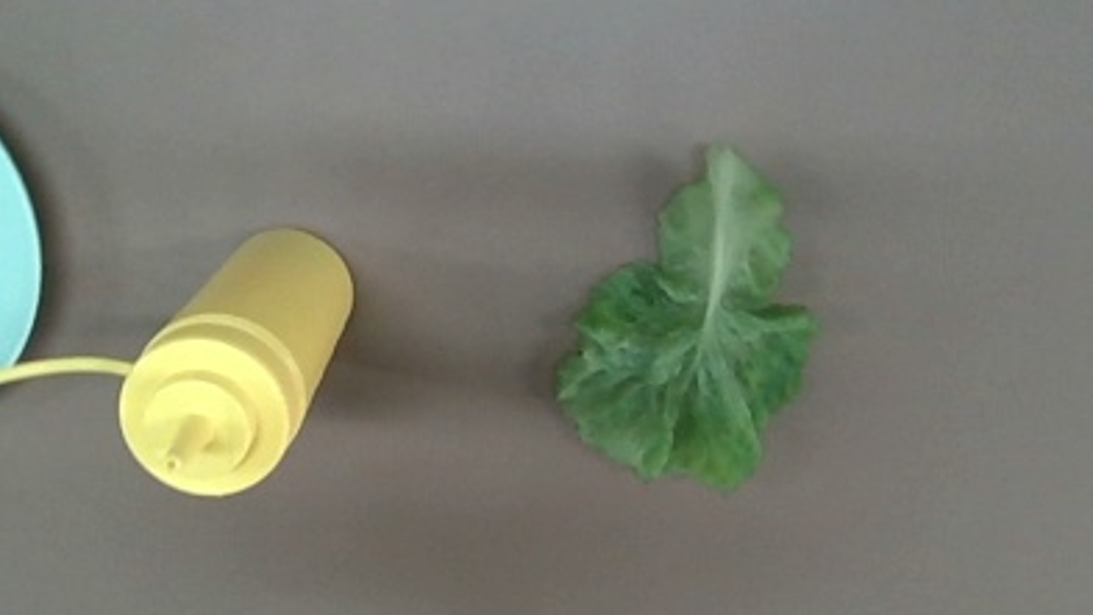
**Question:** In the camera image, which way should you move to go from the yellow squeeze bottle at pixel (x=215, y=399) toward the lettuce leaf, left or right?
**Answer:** right

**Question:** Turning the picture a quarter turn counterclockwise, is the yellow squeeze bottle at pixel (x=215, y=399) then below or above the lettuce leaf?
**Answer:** below

